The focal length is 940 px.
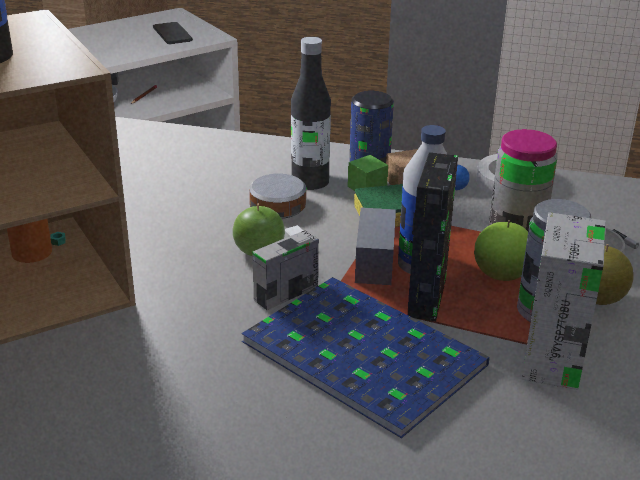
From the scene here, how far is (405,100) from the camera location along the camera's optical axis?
2954 mm

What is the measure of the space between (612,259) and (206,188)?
2.045 feet

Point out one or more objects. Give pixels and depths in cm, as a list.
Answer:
- jar (522, 175): 127.8 cm
- can (279, 194): 138.1 cm

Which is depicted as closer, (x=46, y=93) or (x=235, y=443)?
(x=235, y=443)

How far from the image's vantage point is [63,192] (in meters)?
1.121

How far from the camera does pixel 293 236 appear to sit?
120.5 cm

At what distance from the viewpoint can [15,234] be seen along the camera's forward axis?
124.8 cm

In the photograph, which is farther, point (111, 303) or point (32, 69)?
point (111, 303)

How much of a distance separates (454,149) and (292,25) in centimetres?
219.3

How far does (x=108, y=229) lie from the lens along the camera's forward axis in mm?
1200

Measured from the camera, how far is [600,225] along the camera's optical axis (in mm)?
1047

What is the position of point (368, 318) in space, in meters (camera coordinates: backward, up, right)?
(-1.162, -0.097, 0.060)

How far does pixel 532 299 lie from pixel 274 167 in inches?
21.21

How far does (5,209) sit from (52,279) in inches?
6.88

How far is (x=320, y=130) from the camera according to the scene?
1.418 meters

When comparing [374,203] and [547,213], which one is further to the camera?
[374,203]

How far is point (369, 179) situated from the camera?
143.5 centimetres

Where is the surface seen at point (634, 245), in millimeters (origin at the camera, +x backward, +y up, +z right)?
(-1326, -8, 442)
